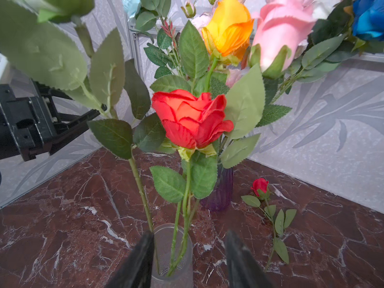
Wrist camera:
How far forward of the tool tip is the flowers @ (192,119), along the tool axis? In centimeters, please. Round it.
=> 7 cm
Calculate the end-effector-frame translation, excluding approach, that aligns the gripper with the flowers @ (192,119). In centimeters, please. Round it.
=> right: 1 cm; up: 4 cm
